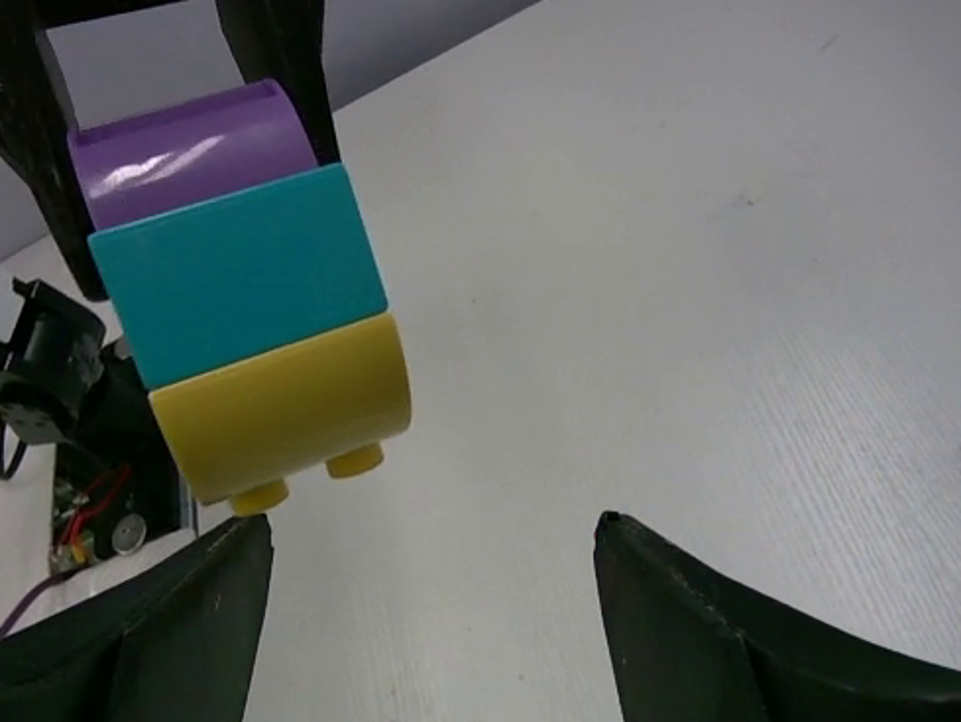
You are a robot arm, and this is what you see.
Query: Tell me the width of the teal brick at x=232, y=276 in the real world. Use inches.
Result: 0.7 in
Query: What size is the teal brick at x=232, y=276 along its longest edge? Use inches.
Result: 1.2 in
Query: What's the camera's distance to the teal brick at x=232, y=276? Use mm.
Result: 93 mm
